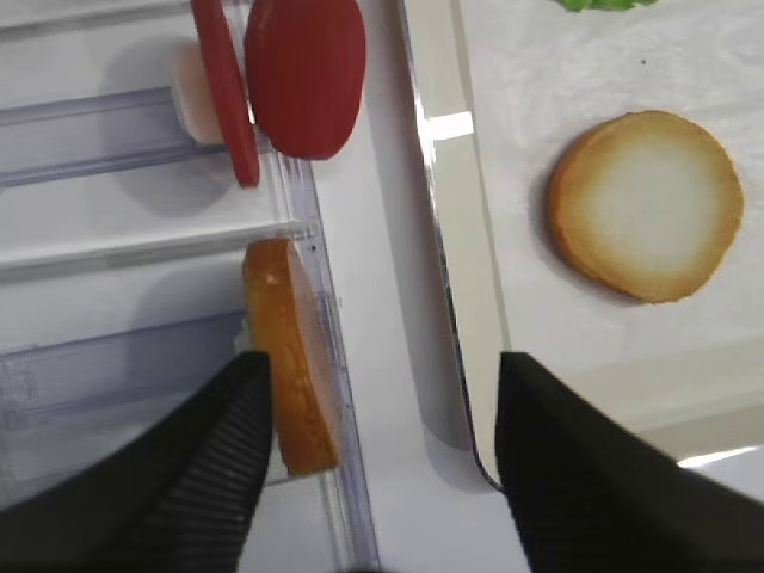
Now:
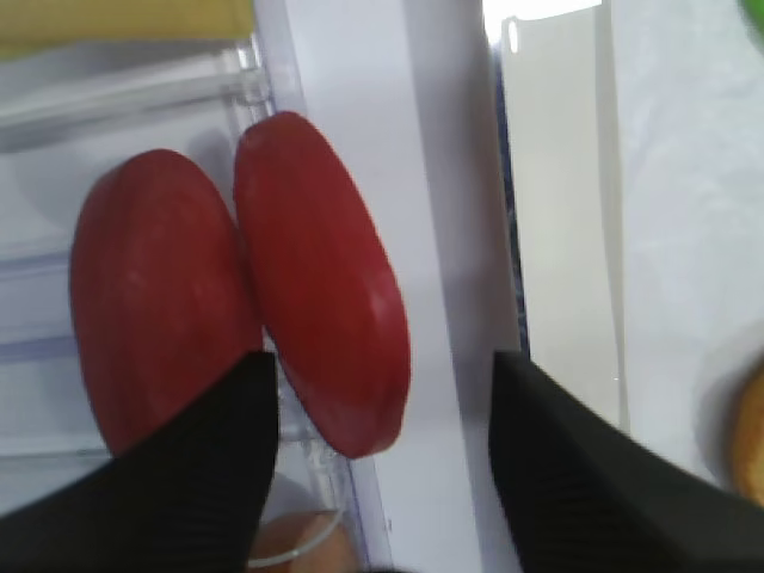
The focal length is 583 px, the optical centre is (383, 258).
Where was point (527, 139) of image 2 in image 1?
[416, 29]
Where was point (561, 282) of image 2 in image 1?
[442, 118]
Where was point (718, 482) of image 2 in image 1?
[547, 252]
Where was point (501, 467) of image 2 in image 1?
on the gripper
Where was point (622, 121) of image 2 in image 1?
[467, 22]
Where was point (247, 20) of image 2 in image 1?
out of view
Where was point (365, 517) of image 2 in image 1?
[323, 298]
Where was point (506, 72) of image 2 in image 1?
out of view
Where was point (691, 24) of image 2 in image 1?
out of view
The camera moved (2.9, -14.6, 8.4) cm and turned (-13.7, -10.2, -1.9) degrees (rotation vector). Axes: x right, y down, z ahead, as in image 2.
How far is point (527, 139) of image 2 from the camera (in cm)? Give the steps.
Same point in image 1: (416, 29)
Lens distortion: small
Without the rotation = (416, 29) rotated by (13.7, 10.2, 1.9) degrees = (547, -160)
Disparity in y = -160 − 139 = -299 px
Pixels from centre = -160 − 258 = -418 px
Depth = (focal length × move down − pixels from centre × move ahead) ÷ disparity = (583 × (-14.6) − (-418) × 8.4) ÷ (-299) = (-8511.8 − (-3511.2)) ÷ (-299) = -5000.6 ÷ (-299) = 16.7 cm
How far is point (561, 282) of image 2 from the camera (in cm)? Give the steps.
Same point in image 1: (442, 118)
Lens distortion: small
Without the rotation = (442, 118) rotated by (13.7, 10.2, 1.9) degrees = (569, -47)
Disparity in y = -47 − 282 = -329 px
Pixels from centre = -47 − 258 = -305 px
Depth = (focal length × move down − pixels from centre × move ahead) ÷ disparity = (583 × (-14.6) − (-305) × 8.4) ÷ (-329) = (-8511.8 − (-2562)) ÷ (-329) = -5949.8 ÷ (-329) = 18.1 cm
